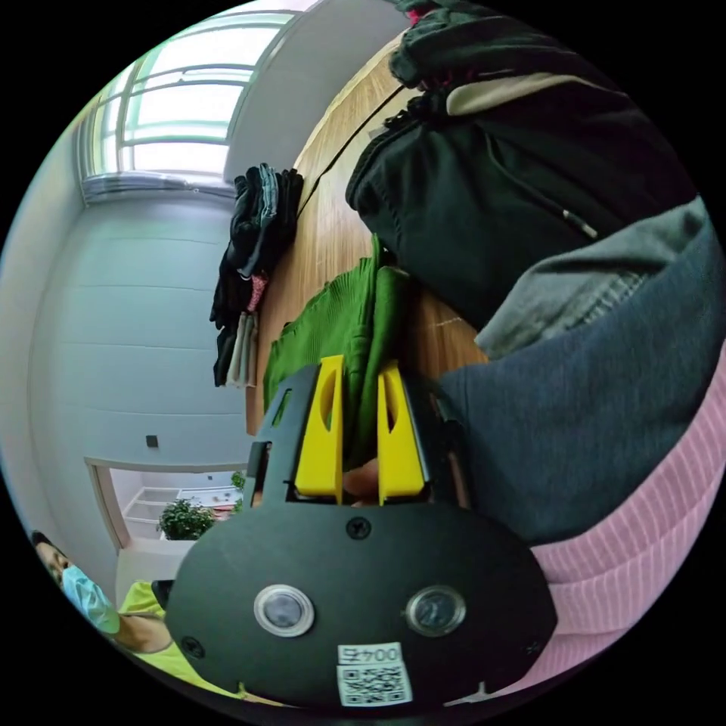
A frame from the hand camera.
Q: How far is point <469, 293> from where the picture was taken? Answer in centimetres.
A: 13 centimetres
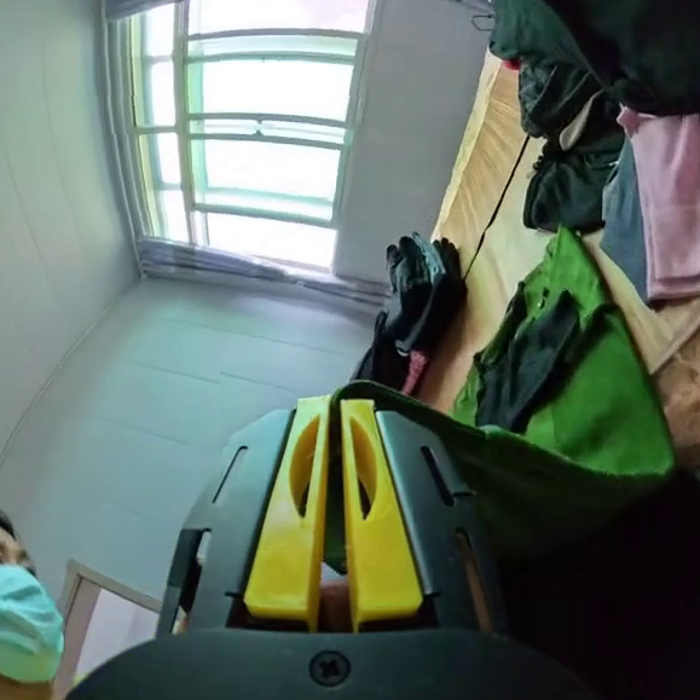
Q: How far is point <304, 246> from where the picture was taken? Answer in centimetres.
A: 317 centimetres
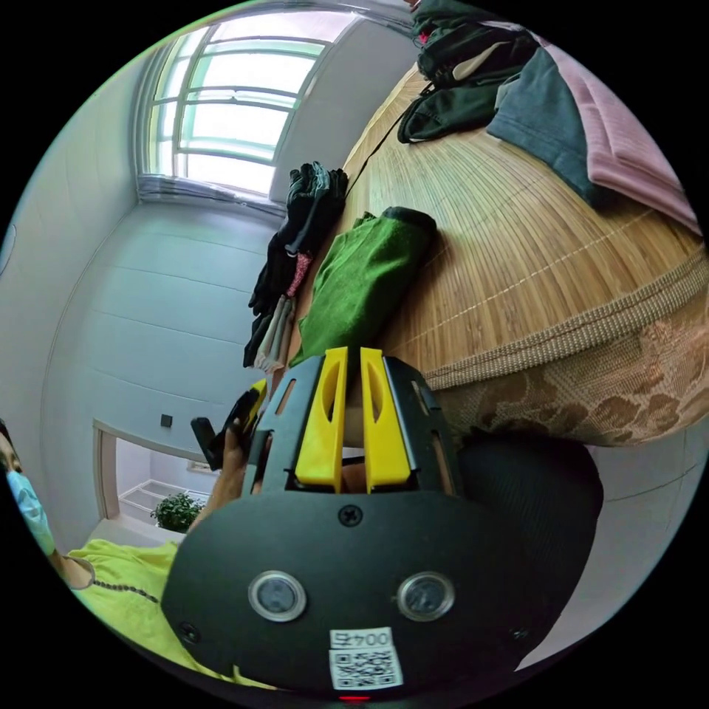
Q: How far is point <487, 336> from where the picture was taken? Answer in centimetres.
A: 12 centimetres
